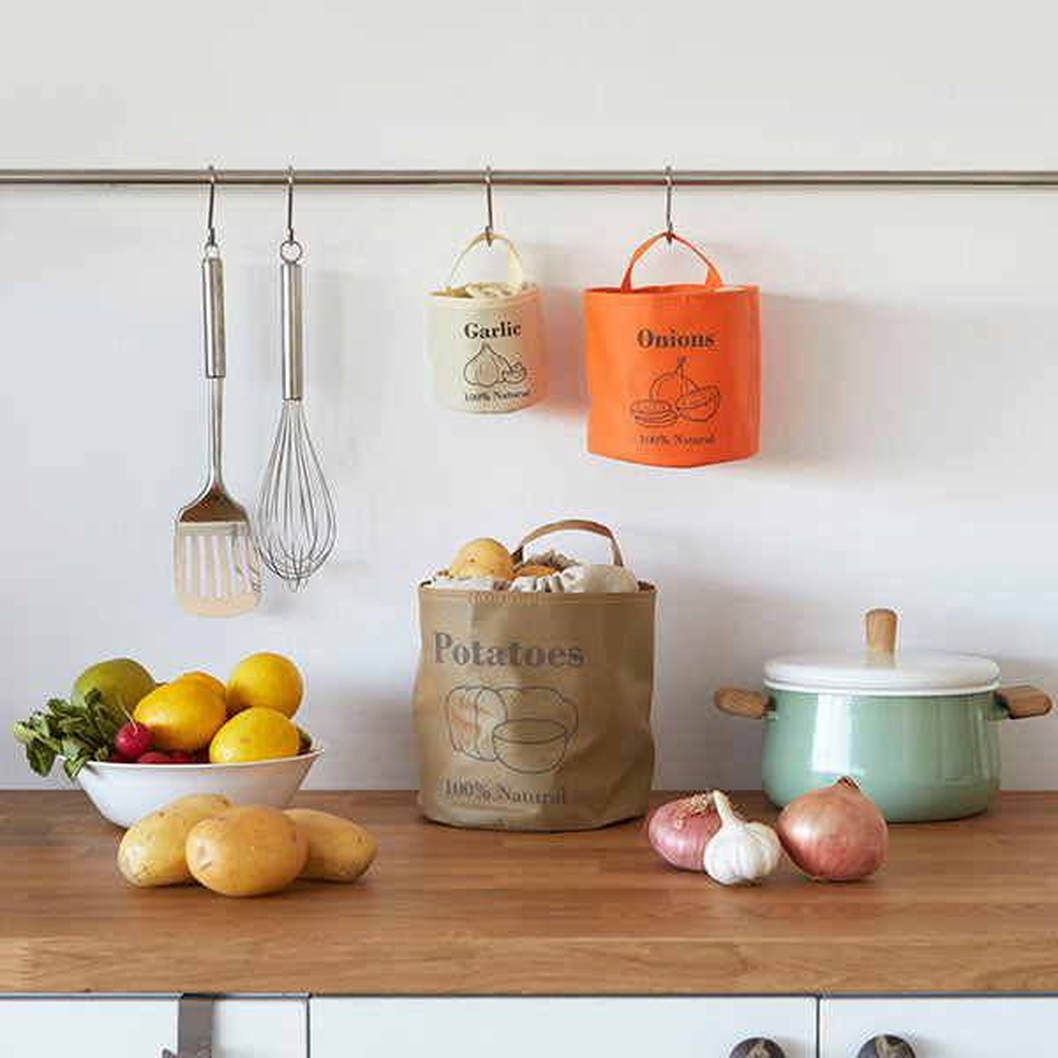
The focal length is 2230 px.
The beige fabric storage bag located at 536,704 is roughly 0.7 feet across.
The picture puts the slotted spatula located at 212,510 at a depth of 6.7 feet.
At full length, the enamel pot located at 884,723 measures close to 0.9 feet.
